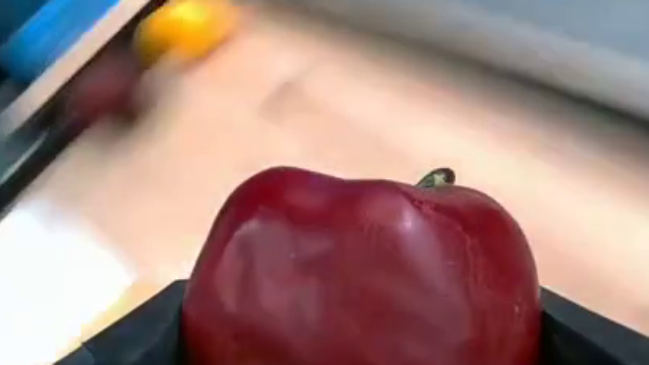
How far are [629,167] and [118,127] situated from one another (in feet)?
1.49

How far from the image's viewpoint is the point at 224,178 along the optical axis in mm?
419

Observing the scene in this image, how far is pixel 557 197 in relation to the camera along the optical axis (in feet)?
0.96

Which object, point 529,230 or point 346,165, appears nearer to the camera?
point 529,230

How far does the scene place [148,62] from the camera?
0.57 metres

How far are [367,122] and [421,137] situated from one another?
0.05m

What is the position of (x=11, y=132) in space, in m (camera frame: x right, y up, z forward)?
(-0.340, 0.054, 0.560)

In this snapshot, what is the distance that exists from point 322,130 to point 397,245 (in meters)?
0.33

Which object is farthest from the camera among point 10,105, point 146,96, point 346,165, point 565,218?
point 10,105

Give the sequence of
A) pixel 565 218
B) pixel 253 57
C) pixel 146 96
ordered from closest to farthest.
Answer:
pixel 565 218 → pixel 253 57 → pixel 146 96

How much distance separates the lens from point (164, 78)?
0.54 metres

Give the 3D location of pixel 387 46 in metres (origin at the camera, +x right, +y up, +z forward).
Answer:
(0.051, 0.109, 0.424)

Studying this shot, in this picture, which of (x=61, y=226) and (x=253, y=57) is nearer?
(x=61, y=226)

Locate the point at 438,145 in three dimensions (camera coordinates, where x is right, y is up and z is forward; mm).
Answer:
(77, 25, 348)

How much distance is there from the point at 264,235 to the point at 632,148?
28.2cm

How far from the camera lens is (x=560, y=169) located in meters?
0.30

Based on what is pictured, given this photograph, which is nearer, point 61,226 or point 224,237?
point 224,237

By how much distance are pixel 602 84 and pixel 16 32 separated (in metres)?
0.81

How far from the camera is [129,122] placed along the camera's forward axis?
1.720 feet

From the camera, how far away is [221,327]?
0.08m

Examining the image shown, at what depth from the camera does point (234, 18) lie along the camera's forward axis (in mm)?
548

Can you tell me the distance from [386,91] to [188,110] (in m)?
0.20

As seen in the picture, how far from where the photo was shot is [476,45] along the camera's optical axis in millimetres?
379
